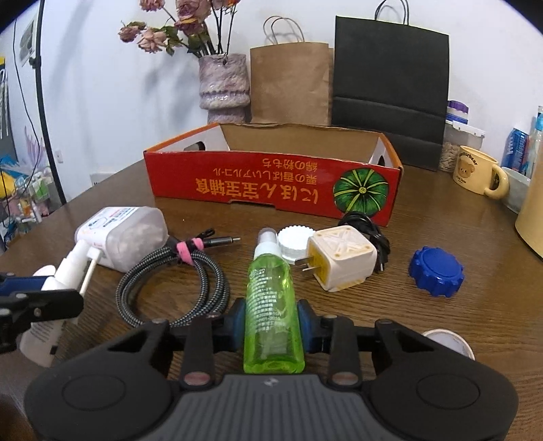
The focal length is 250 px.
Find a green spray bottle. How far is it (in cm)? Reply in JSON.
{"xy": [272, 348], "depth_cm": 10.1}
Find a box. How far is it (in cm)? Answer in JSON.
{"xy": [329, 172], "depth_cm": 24.6}
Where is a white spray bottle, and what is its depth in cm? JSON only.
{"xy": [72, 268], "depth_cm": 13.0}
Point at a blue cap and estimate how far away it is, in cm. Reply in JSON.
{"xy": [436, 271], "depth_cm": 17.8}
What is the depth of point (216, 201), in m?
0.314
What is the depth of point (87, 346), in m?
0.139
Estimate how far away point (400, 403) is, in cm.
4.3
